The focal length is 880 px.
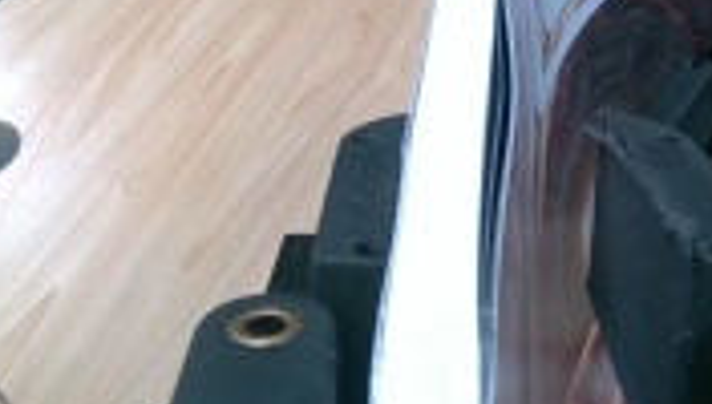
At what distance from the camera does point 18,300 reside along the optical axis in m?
0.439

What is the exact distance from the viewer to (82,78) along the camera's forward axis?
54.2 cm

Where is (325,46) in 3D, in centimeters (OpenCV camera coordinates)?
(-1.8, -9.8, 54.6)

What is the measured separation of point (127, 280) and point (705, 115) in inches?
12.40

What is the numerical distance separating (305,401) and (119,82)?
1.644 feet

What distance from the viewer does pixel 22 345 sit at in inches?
16.59

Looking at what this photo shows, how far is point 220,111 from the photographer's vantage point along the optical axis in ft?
1.689

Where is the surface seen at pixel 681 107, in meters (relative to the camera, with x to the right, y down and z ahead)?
(0.074, -0.022, 0.193)

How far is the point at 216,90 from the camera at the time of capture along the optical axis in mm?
526

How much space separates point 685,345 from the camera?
2.80 inches

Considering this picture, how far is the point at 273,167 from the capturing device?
48.1cm

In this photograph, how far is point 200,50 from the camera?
55.1 cm

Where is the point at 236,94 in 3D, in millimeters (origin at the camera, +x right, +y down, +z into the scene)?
(-70, -64, 522)

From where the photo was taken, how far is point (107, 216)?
18.49 inches

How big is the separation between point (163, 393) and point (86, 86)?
223 mm

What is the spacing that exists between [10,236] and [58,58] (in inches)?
5.58

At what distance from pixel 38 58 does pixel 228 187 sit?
0.176m

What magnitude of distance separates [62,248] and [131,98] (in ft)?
0.365
